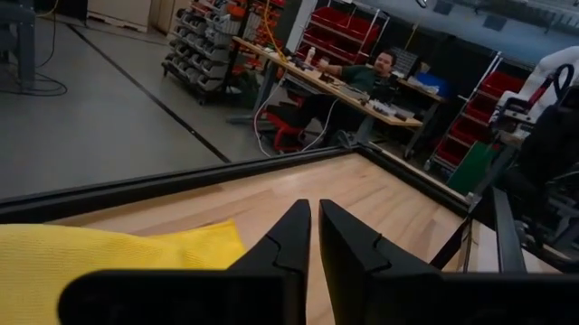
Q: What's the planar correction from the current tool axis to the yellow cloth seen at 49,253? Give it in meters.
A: Left: 0.183 m, down: 0.074 m.
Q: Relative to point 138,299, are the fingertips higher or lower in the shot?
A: Higher.
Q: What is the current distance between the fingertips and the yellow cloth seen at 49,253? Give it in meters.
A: ~0.212 m.
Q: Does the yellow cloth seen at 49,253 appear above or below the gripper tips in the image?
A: Below.
